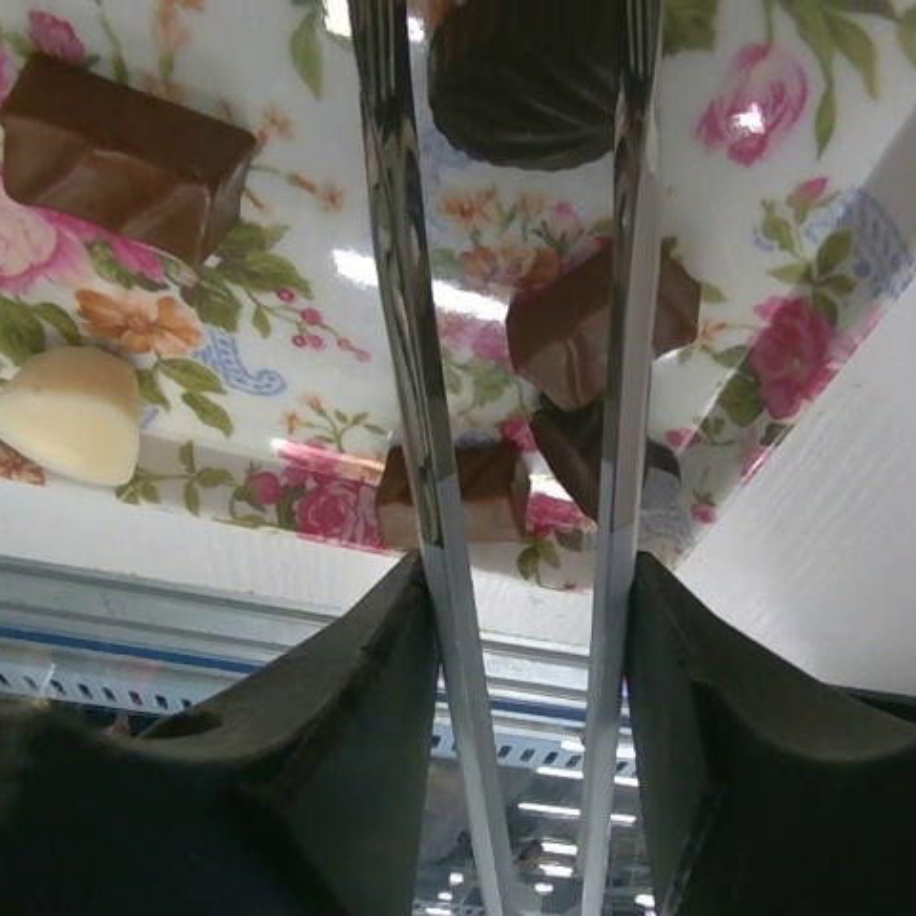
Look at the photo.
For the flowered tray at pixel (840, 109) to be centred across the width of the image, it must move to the left.
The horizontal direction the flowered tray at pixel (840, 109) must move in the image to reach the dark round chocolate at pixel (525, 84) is left.
